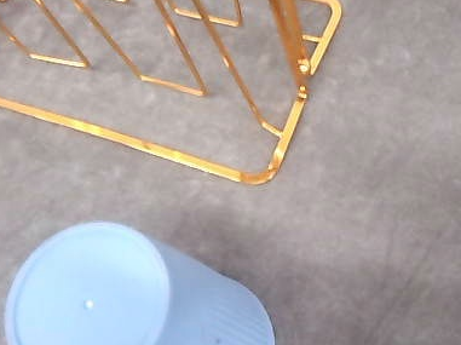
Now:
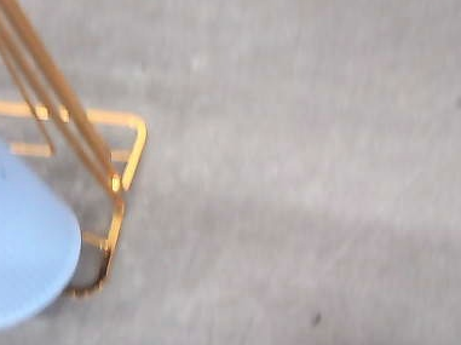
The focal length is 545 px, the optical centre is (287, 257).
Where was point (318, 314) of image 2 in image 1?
out of view
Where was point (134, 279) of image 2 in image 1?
[315, 167]
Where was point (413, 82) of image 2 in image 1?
out of view
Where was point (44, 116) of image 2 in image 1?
out of view
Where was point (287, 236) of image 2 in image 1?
out of view
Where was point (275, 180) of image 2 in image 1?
out of view
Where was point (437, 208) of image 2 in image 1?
out of view
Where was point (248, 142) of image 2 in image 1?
out of view
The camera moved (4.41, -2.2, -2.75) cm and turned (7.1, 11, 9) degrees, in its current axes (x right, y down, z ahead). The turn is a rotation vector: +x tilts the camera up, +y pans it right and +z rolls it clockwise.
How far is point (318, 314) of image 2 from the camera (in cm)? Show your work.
In image 1: out of view, so can't triangulate
Depth ~ 31.4 cm
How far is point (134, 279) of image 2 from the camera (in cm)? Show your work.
In image 1: (315, 167)
Lens distortion: small
With the camera's turn undone = (315, 167) rotated by (-7.1, -11, -9) degrees = (201, 240)
Disparity in x = 201 - 134 = 67 px
Pixels from centre = 201 - 287 = -86 px
Depth = (focal length * move right - pixels from centre * move ahead) / disparity = (545 * 4.41 - (-86) * (-2.75)) / 67 = (2403.45 - 236.5) / 67 = 2166.95 / 67 = 32.3 cm
